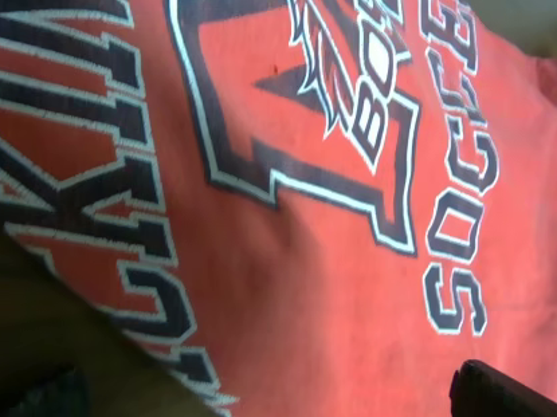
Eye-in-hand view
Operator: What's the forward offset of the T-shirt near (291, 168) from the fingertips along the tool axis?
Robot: 2.5 inches
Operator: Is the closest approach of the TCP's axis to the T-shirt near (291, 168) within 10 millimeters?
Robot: No
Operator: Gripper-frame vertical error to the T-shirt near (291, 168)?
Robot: Up 1.2 inches
